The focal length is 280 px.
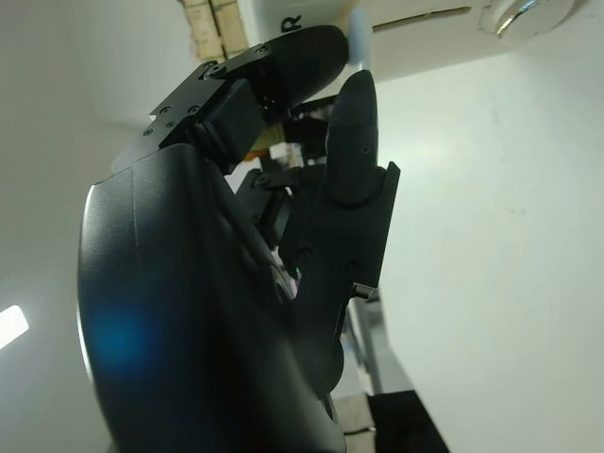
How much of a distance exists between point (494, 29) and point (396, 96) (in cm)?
23.7

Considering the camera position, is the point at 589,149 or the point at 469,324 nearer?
the point at 589,149

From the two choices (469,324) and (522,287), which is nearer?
(522,287)

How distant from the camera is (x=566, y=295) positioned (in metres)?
0.20

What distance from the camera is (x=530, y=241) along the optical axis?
21.5cm

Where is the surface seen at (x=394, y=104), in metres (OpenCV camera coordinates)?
(0.132, -0.151, 0.369)

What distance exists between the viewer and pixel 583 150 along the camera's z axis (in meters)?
0.16

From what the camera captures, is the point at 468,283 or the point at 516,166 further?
the point at 468,283

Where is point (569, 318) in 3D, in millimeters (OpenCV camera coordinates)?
(197, 71, 196)

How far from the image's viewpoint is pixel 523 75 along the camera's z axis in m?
0.19

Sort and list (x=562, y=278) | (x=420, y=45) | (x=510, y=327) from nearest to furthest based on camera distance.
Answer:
(x=420, y=45)
(x=562, y=278)
(x=510, y=327)

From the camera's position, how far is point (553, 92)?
0.566 feet

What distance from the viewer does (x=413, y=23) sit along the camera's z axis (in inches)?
4.95

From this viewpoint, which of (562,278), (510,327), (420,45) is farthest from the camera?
(510,327)

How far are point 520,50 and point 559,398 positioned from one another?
0.886 ft

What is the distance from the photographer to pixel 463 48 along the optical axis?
0.15 metres

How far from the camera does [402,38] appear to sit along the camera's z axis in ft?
0.44

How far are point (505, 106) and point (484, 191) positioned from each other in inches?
2.90

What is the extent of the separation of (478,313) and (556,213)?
0.522 feet

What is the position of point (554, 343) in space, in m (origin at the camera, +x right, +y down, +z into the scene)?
(0.203, 0.097, 0.214)

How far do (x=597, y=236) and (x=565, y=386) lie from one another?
0.13m

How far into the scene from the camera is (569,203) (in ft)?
0.58

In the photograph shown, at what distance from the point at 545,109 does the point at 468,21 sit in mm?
96
